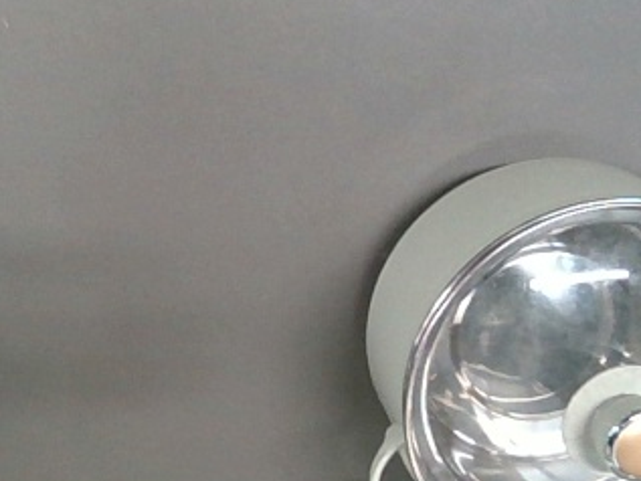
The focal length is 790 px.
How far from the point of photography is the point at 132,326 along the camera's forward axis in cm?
57.4

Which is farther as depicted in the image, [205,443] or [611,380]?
[205,443]

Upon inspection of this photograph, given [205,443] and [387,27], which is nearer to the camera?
[387,27]

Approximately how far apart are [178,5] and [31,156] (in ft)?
0.477

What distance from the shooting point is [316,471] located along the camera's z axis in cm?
62.6

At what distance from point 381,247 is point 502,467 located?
0.572 ft

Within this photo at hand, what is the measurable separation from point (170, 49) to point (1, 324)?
0.237 metres

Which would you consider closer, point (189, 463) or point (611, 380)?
point (611, 380)

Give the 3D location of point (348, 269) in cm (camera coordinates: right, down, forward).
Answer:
(1.9, 2.2, 58.4)

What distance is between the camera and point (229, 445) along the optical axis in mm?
610

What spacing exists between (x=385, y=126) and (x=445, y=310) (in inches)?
6.27

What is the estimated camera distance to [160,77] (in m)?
0.530

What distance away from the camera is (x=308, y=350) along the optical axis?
0.598 metres

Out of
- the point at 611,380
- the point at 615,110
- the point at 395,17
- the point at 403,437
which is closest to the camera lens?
the point at 611,380

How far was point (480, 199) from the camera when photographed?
51.9 centimetres

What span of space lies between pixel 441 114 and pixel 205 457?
0.317 metres

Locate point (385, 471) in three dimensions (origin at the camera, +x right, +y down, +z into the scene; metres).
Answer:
(0.046, 0.170, 0.574)

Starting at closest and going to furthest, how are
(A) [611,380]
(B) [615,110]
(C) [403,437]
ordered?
(A) [611,380], (C) [403,437], (B) [615,110]

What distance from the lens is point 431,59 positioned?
0.552 metres

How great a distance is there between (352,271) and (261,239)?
0.237 ft

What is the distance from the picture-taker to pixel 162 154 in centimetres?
54.4

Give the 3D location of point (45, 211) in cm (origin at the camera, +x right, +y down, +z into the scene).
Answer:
(-19.6, -2.1, 54.2)

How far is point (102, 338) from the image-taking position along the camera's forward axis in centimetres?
57.3
